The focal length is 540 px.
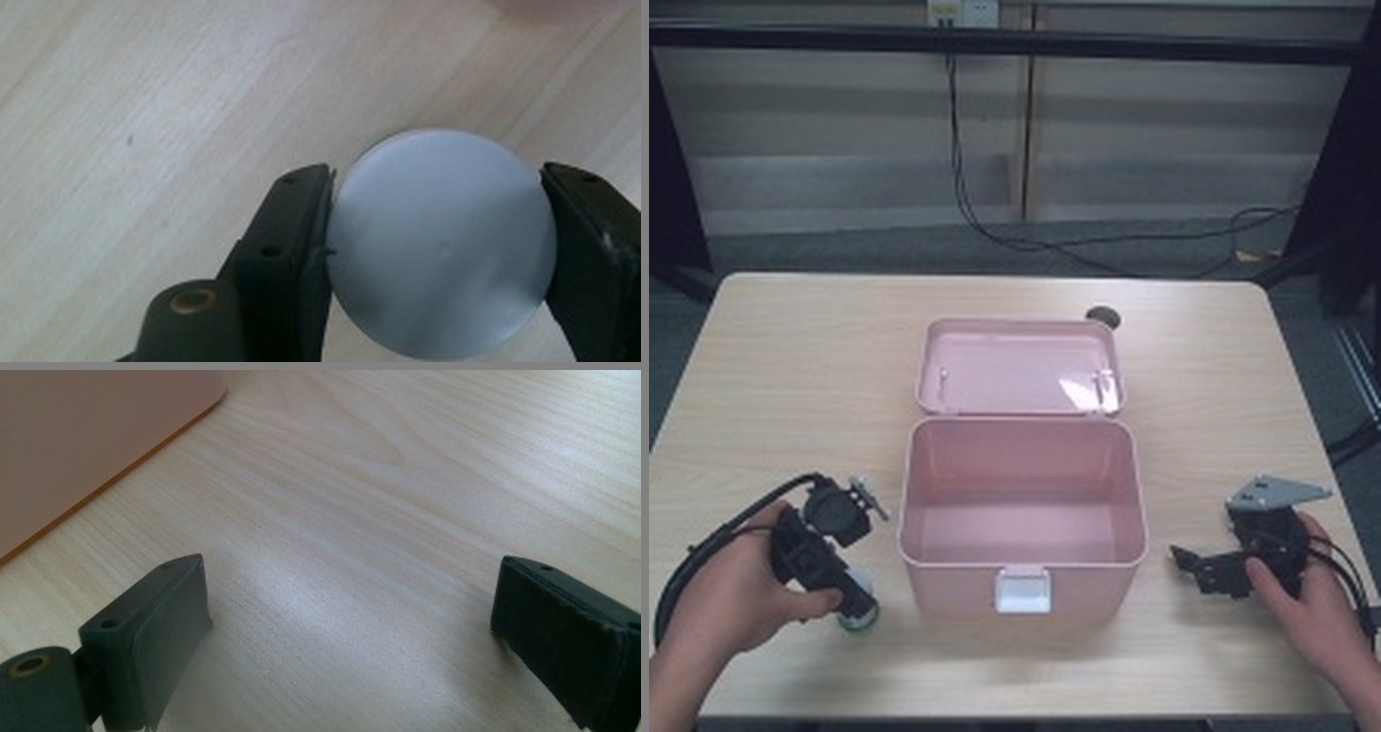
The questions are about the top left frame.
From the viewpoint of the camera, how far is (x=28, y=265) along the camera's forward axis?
0.514 feet

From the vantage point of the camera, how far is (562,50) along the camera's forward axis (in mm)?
146

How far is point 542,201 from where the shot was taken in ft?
0.297

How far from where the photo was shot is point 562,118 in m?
0.149

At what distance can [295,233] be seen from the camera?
0.081 metres

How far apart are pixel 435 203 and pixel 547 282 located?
2.5cm

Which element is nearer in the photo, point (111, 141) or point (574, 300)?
point (574, 300)

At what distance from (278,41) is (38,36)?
2.42 inches

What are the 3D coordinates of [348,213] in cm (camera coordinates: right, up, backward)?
(0.5, -0.6, -9.3)

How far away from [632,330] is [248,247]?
0.178ft

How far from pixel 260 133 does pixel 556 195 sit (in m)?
0.085

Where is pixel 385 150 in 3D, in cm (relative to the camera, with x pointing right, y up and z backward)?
(1.1, 0.5, -9.3)

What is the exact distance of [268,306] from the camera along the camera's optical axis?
0.075 meters

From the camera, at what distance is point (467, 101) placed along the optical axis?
0.149 meters

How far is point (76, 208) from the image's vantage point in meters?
0.154

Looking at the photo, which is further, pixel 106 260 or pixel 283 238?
pixel 106 260

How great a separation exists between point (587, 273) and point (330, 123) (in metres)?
0.086

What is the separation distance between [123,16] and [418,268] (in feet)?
0.345

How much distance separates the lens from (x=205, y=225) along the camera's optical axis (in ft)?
0.507

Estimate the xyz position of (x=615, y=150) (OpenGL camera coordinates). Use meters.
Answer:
(0.086, 0.009, -0.149)

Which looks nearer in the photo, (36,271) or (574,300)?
(574,300)
